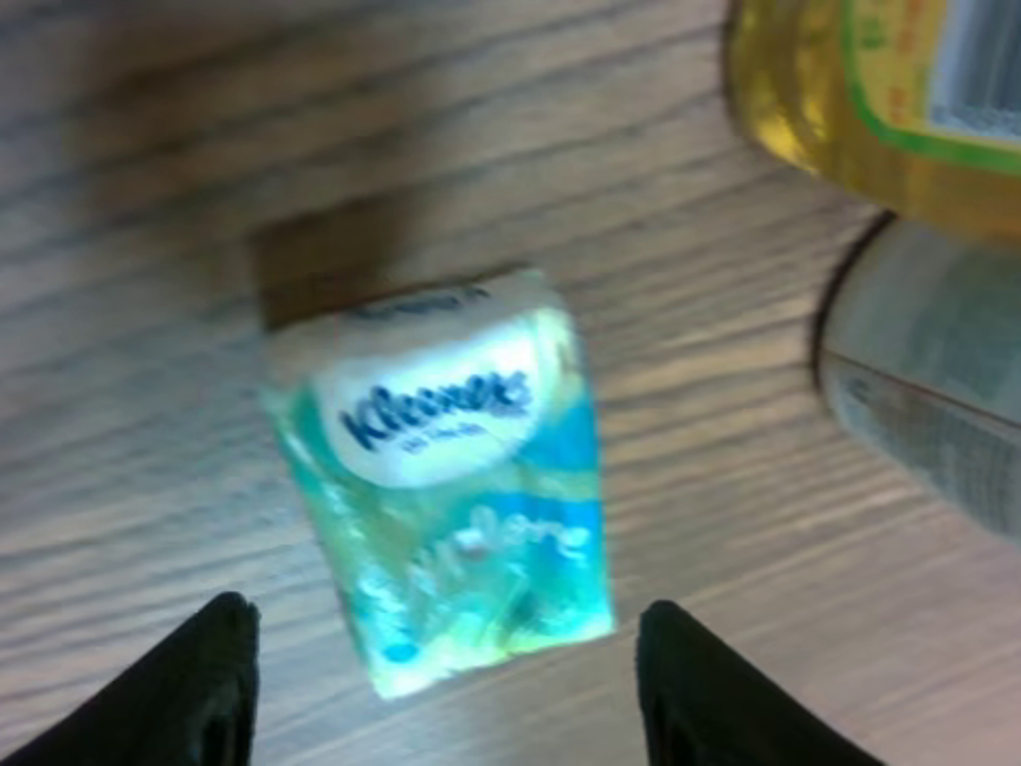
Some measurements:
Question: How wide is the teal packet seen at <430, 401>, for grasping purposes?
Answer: Something like 5.0 centimeters.

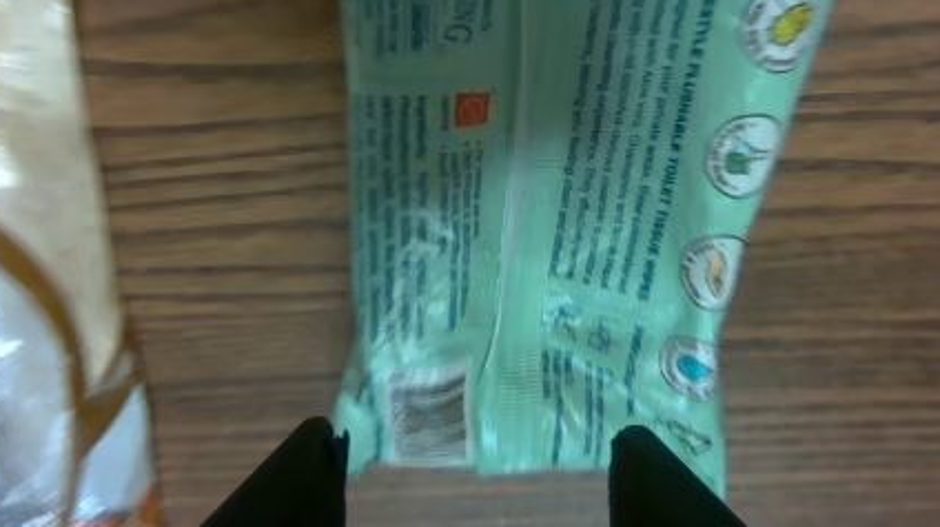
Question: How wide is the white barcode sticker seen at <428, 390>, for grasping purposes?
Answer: Something like 1.4 centimeters.

